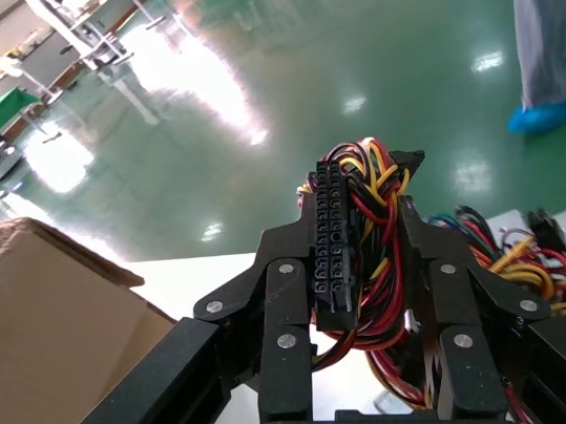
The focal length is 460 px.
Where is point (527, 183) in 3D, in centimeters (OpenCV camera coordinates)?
(82.4, -9.7, 146.5)

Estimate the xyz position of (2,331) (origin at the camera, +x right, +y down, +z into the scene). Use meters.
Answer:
(-0.210, 0.090, 0.366)

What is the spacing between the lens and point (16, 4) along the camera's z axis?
22.604ft

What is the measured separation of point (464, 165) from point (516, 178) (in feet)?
0.708

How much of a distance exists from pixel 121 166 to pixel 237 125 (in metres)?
1.206

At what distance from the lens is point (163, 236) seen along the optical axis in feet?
8.530

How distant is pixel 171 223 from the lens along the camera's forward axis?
2.632 metres

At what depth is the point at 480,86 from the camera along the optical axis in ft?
6.248

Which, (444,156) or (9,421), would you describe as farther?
(444,156)

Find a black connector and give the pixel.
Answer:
(331, 241)

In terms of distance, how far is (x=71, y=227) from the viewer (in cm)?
343.0

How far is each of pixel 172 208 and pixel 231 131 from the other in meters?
0.625

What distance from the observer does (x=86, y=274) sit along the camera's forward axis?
1.375 ft

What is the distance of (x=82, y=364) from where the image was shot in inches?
15.75

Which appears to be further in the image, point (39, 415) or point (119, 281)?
point (119, 281)

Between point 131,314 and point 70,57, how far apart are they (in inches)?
311.87

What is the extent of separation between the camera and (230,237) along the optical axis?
2.226 m

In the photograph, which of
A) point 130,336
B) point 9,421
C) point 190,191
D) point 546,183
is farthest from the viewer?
point 190,191
